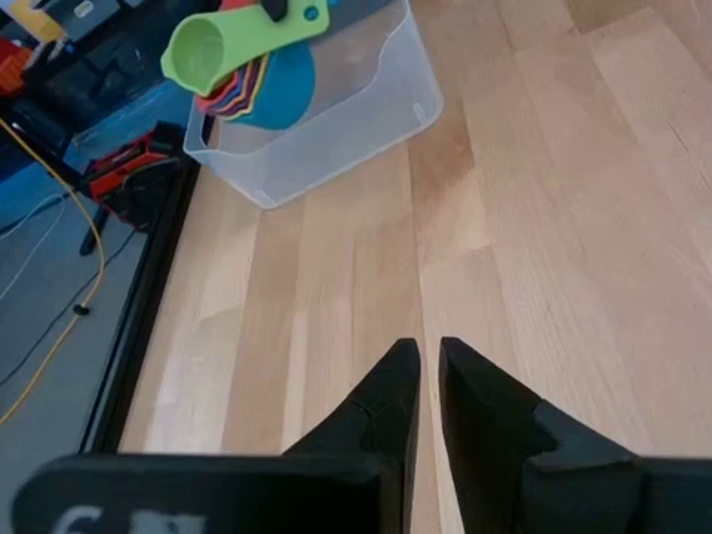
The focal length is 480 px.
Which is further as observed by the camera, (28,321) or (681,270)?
(28,321)

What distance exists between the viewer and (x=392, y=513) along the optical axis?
45mm

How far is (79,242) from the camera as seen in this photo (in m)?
2.979

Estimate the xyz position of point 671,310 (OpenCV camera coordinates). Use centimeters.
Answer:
(14.3, 2.0, 20.8)

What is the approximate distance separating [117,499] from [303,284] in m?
0.310

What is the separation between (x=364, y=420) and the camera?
67mm

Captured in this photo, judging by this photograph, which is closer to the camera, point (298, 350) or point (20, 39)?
point (298, 350)

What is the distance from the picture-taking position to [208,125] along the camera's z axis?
0.431 metres

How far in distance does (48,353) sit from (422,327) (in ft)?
8.700

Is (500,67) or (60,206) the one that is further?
(60,206)

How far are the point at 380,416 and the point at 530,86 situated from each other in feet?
1.084

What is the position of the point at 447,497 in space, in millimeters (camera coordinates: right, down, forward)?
(42, 107, 218)

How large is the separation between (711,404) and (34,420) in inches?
100.34

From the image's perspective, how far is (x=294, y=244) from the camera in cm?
37.6

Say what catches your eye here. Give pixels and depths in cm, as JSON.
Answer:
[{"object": "basket", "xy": [346, 126], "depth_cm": 36.5}]

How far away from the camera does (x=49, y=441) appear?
198.2 cm

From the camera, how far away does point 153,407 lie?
0.357 m

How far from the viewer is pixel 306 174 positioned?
0.393 meters
